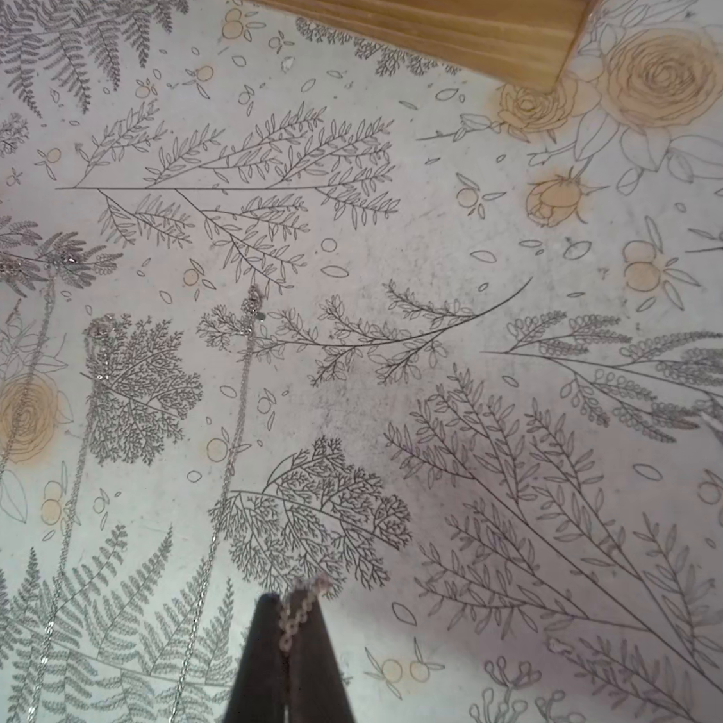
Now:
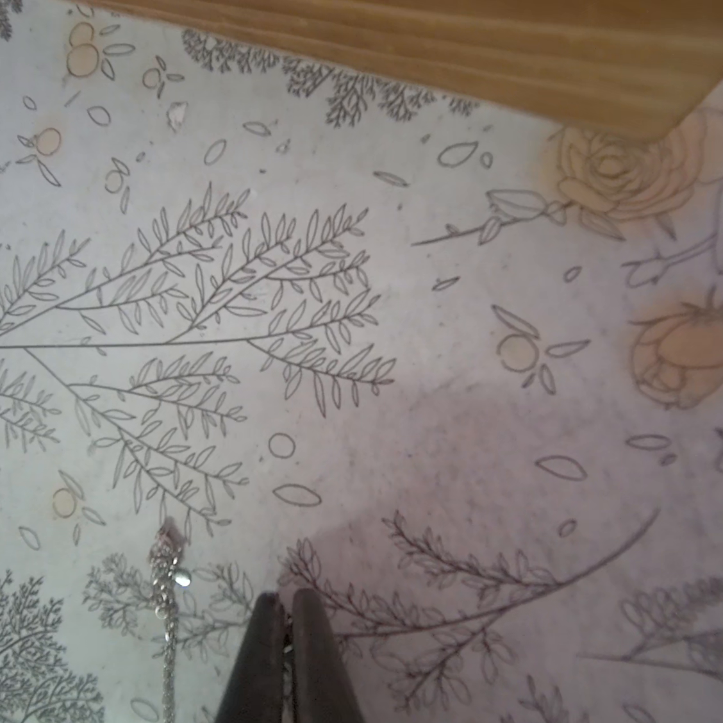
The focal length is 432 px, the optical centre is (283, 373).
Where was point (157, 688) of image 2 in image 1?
[238, 379]
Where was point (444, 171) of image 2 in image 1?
[438, 102]
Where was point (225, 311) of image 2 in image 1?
[303, 172]
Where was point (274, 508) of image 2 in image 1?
[320, 279]
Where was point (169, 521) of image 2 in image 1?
[255, 286]
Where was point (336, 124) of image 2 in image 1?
[380, 74]
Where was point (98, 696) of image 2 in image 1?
[199, 385]
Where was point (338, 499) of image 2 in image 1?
[358, 273]
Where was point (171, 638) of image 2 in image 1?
[249, 351]
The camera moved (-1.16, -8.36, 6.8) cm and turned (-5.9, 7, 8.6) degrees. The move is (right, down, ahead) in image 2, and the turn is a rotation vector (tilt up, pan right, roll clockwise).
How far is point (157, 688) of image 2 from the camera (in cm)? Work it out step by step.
Same point in image 1: (238, 379)
Lens distortion: small, but non-square pixels can throw off triangulation
Estimated depth ≈ 10.6 cm
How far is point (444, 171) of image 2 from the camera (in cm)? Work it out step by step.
Same point in image 1: (438, 102)
Lens distortion: small, but non-square pixels can throw off triangulation
Estimated depth ≈ 10.2 cm
